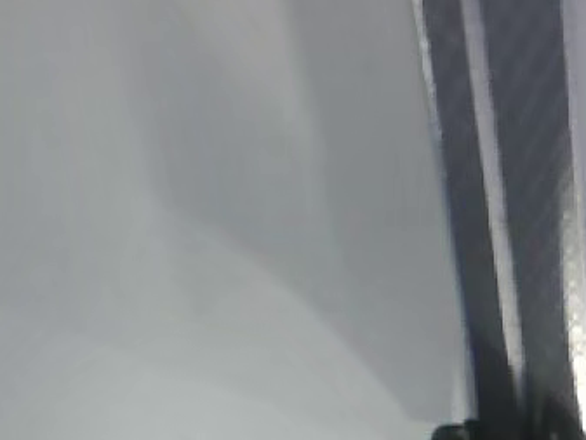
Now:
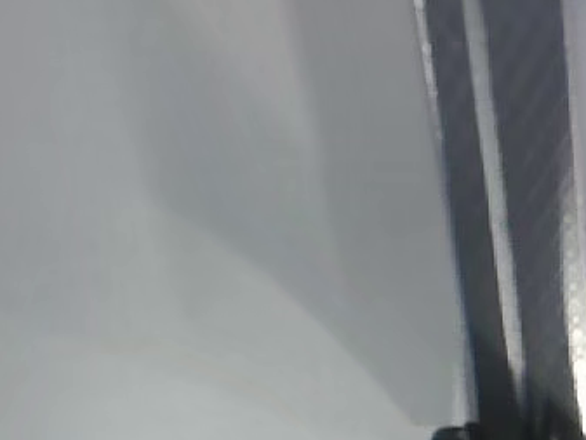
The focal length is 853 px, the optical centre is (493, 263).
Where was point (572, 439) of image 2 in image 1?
on the gripper
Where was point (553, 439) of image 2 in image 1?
on the gripper
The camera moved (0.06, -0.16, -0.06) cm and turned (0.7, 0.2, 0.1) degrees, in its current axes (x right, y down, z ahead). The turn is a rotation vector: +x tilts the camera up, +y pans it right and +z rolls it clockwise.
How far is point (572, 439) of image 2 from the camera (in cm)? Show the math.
Match in image 1: it moves with the camera, so can't triangulate
Depth: about 11.1 cm
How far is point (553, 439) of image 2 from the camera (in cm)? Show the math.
Match in image 1: it moves with the camera, so can't triangulate
Depth: about 11.0 cm
